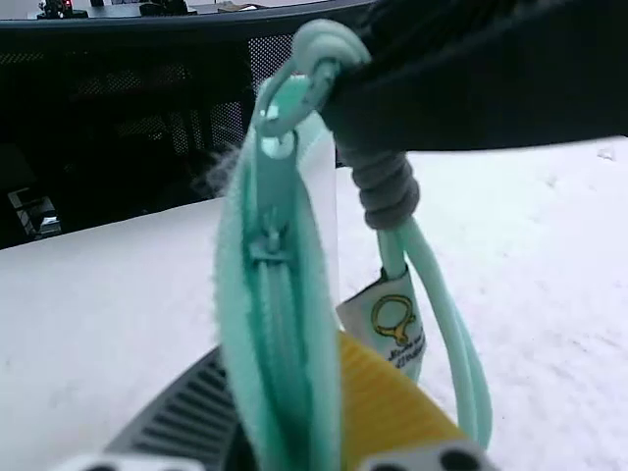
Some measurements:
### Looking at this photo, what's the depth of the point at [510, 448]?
about 283 millimetres

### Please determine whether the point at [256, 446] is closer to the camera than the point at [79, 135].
yep

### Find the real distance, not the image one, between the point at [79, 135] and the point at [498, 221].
about 521 millimetres

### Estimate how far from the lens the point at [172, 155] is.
about 627 millimetres

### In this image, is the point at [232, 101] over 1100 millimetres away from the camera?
nope

